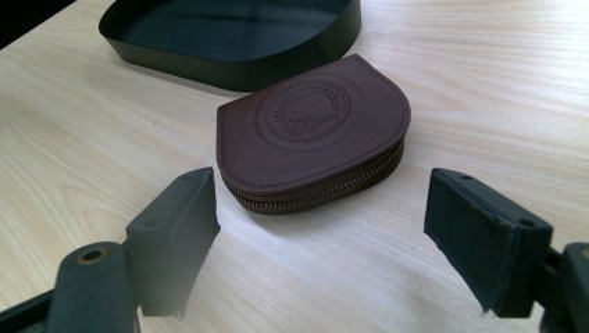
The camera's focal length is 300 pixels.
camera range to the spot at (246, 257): 6.2 inches
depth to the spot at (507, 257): 2.6 inches
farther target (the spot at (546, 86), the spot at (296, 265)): the spot at (546, 86)
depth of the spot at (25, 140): 10.9 inches
